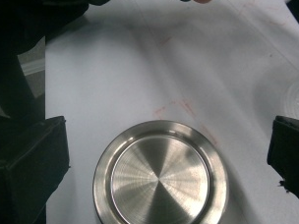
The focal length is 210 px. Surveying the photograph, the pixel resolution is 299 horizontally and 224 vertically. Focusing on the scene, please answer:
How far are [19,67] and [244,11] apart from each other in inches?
13.67

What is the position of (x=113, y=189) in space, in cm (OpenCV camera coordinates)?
(-1.9, 4.2, 11.4)

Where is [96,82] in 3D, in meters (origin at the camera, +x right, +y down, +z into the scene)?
(-0.045, -0.026, 0.183)

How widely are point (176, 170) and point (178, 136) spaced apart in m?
0.021

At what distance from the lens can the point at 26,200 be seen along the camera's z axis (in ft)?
0.206

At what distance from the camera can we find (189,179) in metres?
0.113

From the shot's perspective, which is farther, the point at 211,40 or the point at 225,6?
the point at 225,6

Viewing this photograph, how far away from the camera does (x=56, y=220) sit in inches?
4.93

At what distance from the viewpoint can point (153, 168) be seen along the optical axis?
118 millimetres

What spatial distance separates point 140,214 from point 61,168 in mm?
47

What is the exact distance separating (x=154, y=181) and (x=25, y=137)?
0.222ft

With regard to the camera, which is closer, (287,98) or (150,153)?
(150,153)

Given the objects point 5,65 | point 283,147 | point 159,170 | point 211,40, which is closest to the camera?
point 283,147

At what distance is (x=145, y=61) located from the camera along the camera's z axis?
0.628 feet

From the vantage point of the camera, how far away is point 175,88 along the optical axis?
17.1cm

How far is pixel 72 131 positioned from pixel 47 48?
107 millimetres

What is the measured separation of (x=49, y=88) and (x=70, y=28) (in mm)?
83

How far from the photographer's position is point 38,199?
0.228ft

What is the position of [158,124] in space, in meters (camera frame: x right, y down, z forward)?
(0.005, 0.008, 0.132)

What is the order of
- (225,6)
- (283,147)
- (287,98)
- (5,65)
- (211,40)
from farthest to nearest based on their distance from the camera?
(5,65)
(225,6)
(211,40)
(287,98)
(283,147)

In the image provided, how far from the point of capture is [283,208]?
117 mm

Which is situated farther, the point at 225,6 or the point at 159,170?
the point at 225,6

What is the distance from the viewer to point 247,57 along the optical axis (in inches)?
7.15
